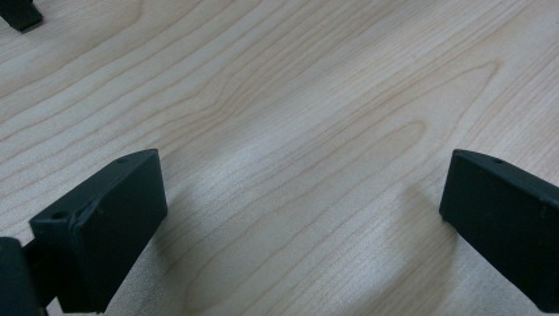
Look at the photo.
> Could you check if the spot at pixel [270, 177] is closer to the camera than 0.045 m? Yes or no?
no
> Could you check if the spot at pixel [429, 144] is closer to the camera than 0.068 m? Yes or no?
no
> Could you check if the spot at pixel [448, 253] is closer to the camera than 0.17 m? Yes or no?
yes
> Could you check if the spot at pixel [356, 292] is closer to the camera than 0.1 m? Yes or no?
yes
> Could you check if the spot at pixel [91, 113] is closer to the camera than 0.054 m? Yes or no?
no
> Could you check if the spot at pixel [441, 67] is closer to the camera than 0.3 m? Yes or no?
yes
